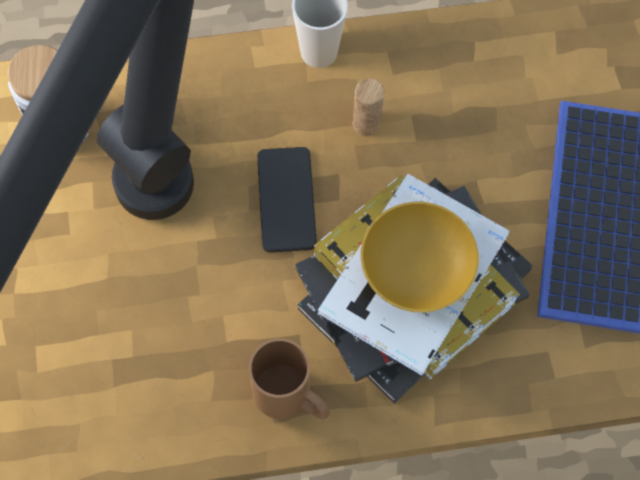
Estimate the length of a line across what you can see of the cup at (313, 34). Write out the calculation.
Real size ≈ 5.6 cm
Opposite edges: (297, 34), (341, 34)
Size in pixels = 341 − 297 = 44 px
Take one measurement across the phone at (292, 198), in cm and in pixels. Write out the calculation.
Real size ≈ 6.8 cm
Opposite edges: (260, 201), (313, 197)
Size in pixels = √((313 − 260)² + (201 − 197)²) = 53 px
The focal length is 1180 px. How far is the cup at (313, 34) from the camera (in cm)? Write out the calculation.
Depth = focal length × real size / size in pixels = 1180 × 5.6 / 44 = 150.2 cm
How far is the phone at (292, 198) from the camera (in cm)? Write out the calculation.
Depth = focal length × real size / size in pixels = 1180 × 6.8 / 53 = 151.4 cm
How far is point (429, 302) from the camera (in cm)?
137.2
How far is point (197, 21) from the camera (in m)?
2.606
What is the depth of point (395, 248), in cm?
140.6
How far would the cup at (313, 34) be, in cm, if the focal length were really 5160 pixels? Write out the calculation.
Depth = focal length × real size / size in pixels = 5160 × 5.6 / 44 = 656.7 cm
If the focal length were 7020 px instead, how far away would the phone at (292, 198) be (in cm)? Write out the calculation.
Depth = focal length × real size / size in pixels = 7020 × 6.8 / 53 = 900.7 cm
